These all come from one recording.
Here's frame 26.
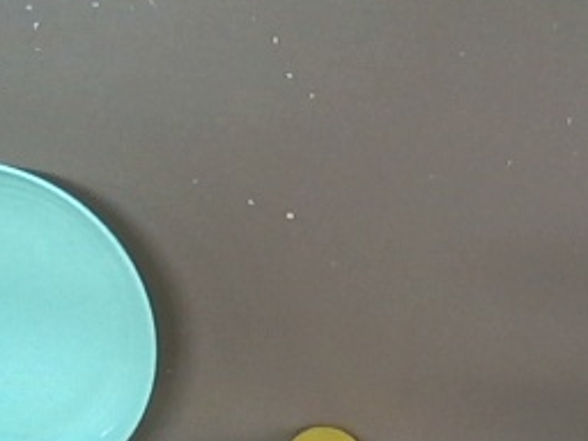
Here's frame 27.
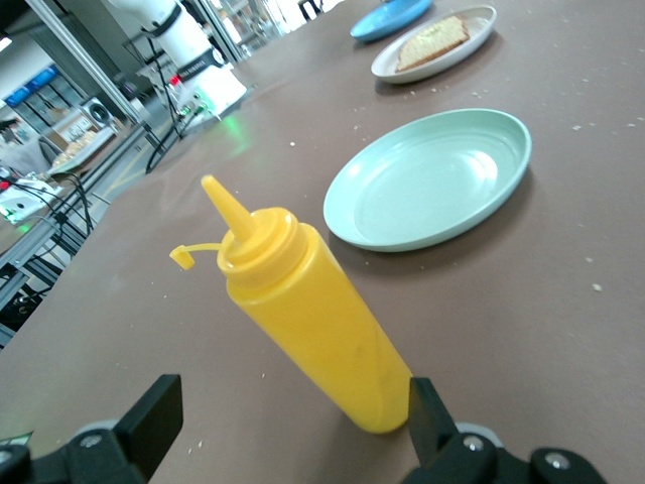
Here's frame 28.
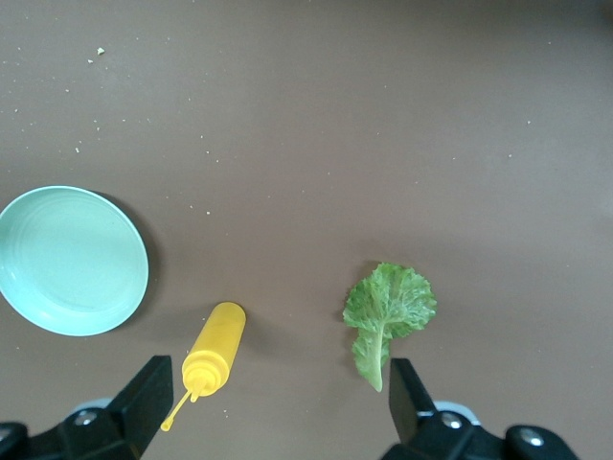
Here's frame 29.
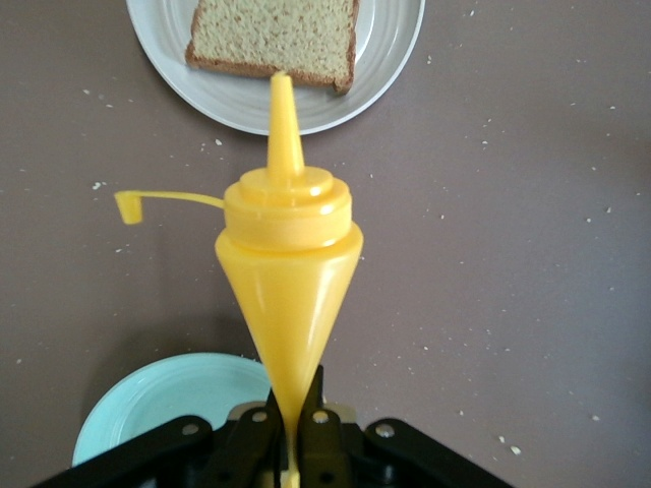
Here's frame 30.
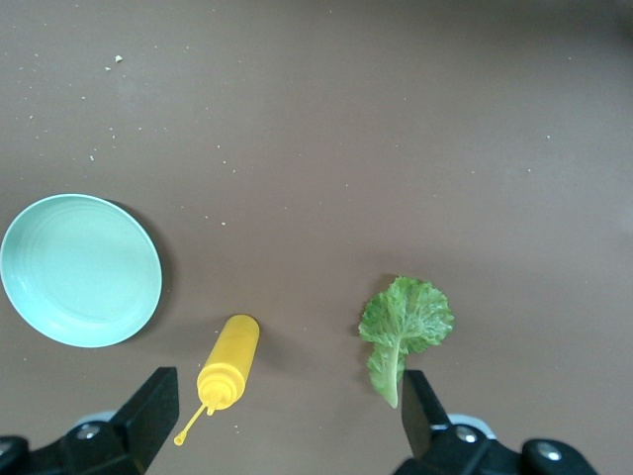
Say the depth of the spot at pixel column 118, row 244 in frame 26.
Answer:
498 mm
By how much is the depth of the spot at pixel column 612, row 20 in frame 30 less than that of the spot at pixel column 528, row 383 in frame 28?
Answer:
88 mm
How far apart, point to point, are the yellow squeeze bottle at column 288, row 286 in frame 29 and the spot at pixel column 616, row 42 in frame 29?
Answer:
348 mm
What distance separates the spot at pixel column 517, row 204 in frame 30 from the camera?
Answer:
494 mm
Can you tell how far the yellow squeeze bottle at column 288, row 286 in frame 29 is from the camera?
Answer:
116 mm
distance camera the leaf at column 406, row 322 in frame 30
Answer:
500 mm
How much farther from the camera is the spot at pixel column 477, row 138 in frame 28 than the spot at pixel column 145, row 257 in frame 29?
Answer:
168 mm
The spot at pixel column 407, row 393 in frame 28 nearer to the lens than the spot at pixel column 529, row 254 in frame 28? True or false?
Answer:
true
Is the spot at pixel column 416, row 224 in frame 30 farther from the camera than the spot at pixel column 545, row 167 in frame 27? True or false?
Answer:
true
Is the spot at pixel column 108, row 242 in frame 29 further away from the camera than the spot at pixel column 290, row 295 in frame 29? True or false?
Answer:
true
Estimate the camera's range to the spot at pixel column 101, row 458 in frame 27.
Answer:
98 mm
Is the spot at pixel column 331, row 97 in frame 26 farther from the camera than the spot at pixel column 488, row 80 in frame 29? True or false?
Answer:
true
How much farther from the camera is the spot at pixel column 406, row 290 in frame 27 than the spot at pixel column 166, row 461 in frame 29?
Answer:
208 mm
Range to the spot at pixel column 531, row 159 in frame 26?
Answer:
483 mm
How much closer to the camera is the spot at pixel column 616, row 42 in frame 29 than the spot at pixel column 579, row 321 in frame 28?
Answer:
218 mm
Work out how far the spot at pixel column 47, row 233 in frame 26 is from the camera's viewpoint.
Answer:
523 mm
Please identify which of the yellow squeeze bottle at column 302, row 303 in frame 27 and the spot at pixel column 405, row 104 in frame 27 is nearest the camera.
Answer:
the yellow squeeze bottle at column 302, row 303 in frame 27
